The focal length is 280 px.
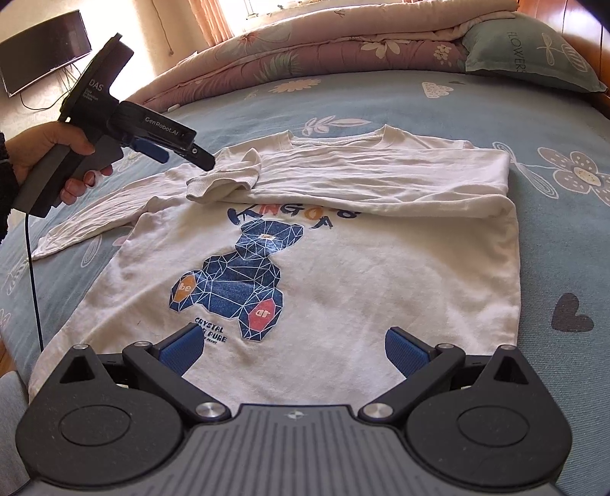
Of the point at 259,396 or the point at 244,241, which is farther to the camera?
the point at 244,241

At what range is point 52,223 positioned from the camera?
533 mm

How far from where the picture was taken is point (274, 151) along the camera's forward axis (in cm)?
39.4

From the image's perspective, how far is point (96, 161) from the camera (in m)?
0.214

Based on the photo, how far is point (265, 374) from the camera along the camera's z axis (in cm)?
17.1

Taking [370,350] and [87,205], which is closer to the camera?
[370,350]

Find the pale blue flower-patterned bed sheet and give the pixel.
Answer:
[564, 243]

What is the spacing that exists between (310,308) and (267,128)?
0.407 metres

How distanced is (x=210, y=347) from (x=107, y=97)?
0.230 m

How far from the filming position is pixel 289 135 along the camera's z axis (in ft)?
1.343

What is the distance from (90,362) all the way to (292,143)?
39.6cm

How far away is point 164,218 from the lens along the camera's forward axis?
34.2cm

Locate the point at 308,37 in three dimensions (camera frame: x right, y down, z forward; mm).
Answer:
(41, -710, 694)

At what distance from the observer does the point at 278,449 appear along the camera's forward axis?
0.047 m

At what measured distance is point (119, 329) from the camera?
0.721ft

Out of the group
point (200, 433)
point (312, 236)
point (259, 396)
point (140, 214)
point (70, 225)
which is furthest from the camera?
point (70, 225)

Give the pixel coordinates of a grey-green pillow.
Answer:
[529, 57]

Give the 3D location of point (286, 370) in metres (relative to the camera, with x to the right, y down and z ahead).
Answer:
(-0.006, 0.067, 0.169)

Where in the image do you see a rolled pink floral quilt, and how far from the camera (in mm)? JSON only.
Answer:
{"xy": [324, 42], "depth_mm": 702}

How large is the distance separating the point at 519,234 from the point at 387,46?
0.761 metres
